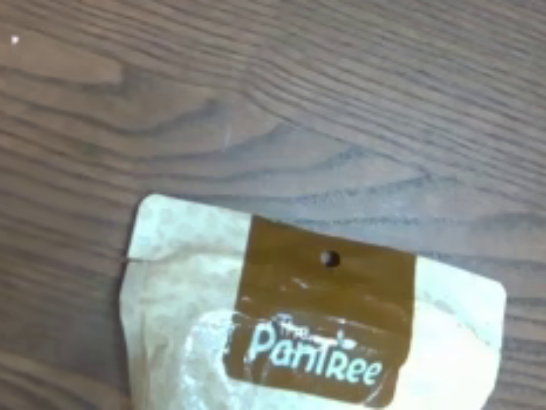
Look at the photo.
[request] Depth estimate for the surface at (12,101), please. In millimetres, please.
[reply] 299
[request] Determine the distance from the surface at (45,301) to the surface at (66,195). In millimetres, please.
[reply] 42
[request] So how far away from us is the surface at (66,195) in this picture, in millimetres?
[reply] 298
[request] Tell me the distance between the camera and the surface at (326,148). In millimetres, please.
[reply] 316
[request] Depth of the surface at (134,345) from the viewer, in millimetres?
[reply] 277
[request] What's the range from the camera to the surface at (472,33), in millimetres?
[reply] 331
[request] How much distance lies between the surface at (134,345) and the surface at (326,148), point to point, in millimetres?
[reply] 111
